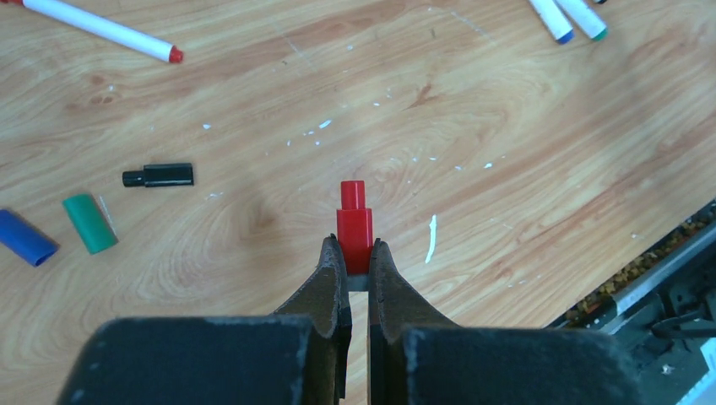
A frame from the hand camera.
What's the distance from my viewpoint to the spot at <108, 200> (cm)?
approximately 19 centimeters
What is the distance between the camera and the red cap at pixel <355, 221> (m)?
approximately 0.13 meters
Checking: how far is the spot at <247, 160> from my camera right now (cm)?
approximately 22 centimeters
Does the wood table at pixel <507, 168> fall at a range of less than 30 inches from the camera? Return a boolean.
true
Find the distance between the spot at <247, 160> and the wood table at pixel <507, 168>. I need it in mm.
approximately 189 millimeters
